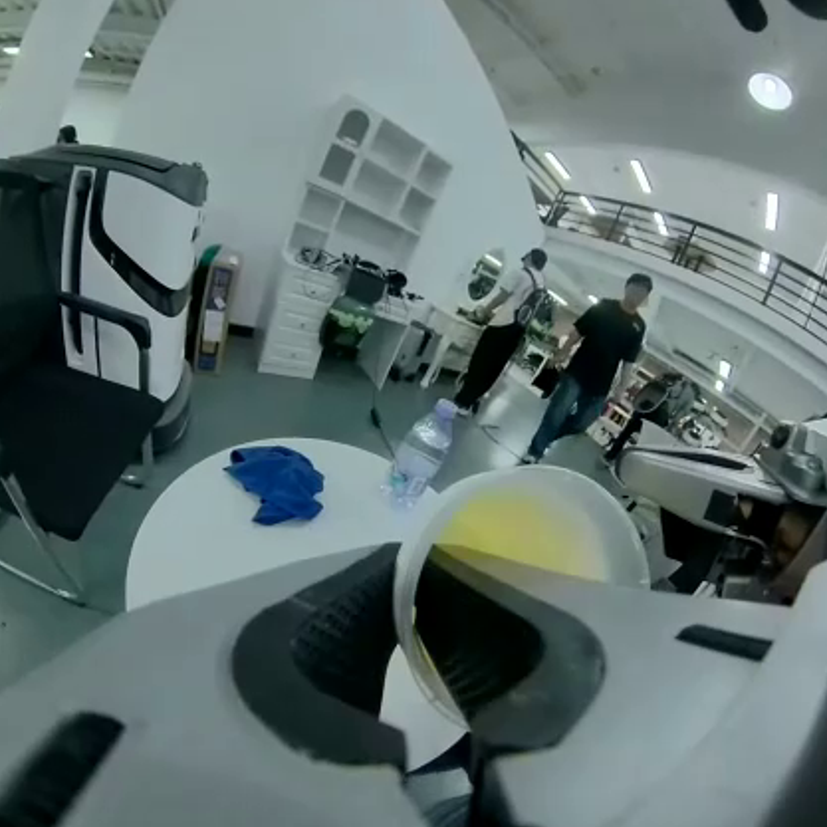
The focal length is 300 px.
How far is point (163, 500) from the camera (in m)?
0.305
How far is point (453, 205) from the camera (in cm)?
234.2
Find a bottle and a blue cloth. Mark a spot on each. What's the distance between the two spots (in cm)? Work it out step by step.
Bottle: at (419, 455), depth ≈ 42.7 cm
Blue cloth: at (278, 476), depth ≈ 38.7 cm
Offset across the image ≈ 19.6 cm
Depth offset = 42.7 − 38.7 = 4.0 cm
Straight-line distance = √(offset across the image² + depth offset²) = √(19.6² + 4.0²) = 20.0 cm
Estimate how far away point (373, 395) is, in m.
2.297
